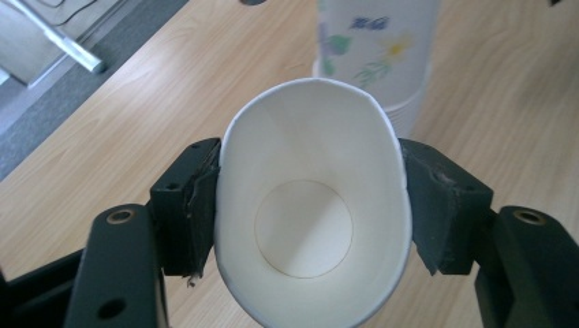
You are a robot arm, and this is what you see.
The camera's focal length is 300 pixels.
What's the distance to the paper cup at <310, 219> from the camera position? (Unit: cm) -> 13.6 cm
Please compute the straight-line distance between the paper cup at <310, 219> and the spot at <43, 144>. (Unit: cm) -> 38.4 cm
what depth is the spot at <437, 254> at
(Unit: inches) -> 3.1 in
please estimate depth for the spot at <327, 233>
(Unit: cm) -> 13.2 cm
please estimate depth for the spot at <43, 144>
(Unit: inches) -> 14.1 in
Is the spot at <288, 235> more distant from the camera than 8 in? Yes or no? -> No
